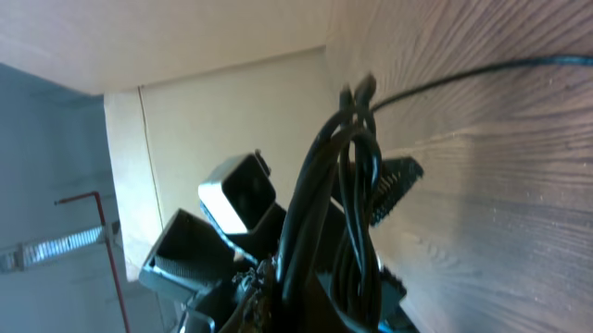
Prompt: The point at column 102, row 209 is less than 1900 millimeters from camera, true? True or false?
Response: False

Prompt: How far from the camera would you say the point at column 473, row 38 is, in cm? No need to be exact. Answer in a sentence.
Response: The z-distance from the camera to the point at column 473, row 38 is 26 centimeters.

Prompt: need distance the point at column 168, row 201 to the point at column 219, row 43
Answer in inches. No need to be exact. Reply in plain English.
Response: Straight-line distance, the point at column 168, row 201 to the point at column 219, row 43: 22 inches.

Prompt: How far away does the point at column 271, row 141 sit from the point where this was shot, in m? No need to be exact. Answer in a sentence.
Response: Along the camera's viewing axis, the point at column 271, row 141 is 1.02 meters out.

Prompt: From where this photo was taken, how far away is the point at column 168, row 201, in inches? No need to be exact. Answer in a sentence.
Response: The point at column 168, row 201 appears at a camera distance of 40 inches.

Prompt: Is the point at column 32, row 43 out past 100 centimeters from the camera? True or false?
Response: False

